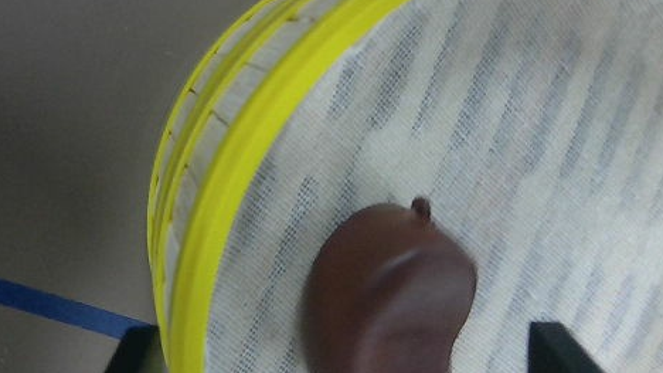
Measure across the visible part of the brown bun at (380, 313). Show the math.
True size ~ 4.3 cm
Edge pixels: (304, 297), (460, 330)
Size in pixels = sqrt((460 - 304)**2 + (330 - 297)**2) = 159 px
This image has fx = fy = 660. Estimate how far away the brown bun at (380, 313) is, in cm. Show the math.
Depth = focal length * true size / size in pixels = 660 * 4.3 / 159 = 17.8 cm
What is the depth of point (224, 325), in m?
0.184
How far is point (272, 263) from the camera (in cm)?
18.8
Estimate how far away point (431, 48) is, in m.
0.195
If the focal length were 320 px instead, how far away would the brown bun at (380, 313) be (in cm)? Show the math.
Depth = focal length * true size / size in pixels = 320 * 4.3 / 159 = 8.7 cm
